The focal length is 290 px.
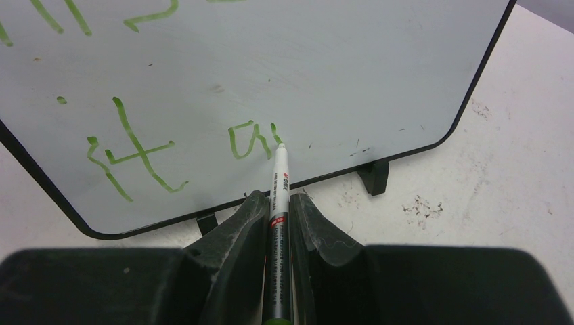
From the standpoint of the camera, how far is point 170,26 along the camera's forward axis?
0.399 ft

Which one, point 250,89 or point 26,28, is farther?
point 250,89

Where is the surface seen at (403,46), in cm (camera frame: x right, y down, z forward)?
(7.0, -6.9, 17.3)

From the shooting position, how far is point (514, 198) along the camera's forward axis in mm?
271

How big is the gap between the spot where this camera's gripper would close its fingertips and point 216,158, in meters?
0.06

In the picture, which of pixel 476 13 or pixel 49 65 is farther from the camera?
pixel 476 13

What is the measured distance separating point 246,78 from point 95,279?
0.13 meters

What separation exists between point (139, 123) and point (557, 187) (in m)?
0.36

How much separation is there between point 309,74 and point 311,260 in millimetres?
122

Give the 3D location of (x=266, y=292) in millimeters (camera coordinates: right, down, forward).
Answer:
(-6, 44, 99)

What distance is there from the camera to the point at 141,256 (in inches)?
1.24

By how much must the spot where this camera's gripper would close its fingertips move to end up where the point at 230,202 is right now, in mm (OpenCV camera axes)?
(-38, 12, 70)

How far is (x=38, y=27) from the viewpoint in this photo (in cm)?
11.0

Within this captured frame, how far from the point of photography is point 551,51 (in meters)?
0.36

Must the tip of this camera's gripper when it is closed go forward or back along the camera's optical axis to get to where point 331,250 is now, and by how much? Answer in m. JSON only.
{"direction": "back", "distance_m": 0.075}

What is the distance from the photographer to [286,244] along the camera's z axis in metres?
0.12

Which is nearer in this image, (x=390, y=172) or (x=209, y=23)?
(x=209, y=23)

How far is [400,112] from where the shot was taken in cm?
21.6

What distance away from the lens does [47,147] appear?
147 mm

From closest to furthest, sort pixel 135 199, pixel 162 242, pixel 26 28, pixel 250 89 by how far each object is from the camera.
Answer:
pixel 26 28, pixel 250 89, pixel 135 199, pixel 162 242

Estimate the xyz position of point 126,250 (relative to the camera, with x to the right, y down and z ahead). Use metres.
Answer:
(-0.017, 0.010, 0.032)

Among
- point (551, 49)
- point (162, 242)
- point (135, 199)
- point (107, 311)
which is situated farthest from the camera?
point (551, 49)

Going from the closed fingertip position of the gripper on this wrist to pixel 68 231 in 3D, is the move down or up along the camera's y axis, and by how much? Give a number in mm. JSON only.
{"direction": "down", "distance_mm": 34}

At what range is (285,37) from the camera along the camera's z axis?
14.4cm

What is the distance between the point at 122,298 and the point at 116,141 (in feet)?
0.49

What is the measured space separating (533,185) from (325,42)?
0.869ft

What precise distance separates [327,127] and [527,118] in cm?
26.0
